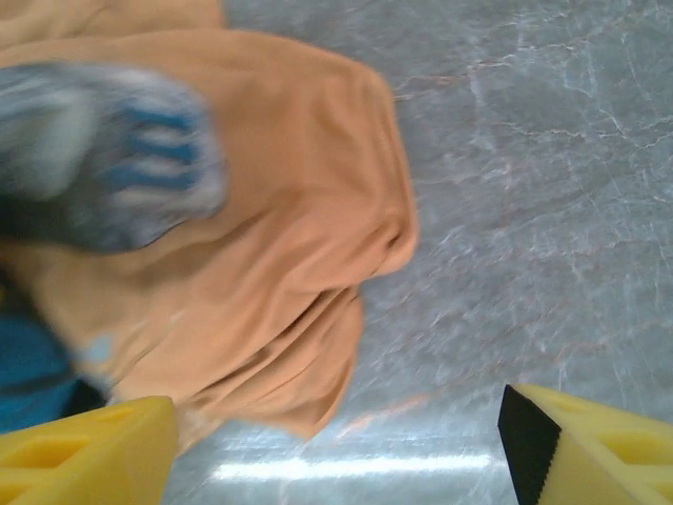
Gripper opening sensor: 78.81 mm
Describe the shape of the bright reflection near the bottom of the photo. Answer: A long, thin horizontal strip
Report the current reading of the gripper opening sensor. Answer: The gripper opening sensor reads 78.81 mm.
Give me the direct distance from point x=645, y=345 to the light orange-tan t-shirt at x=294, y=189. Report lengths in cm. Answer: 22.1 cm
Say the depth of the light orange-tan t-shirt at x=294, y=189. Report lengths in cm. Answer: 21.1 cm
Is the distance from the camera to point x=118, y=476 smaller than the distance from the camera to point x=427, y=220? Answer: yes
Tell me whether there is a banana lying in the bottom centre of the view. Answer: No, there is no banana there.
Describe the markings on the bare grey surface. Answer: Marble-like, with pale veins
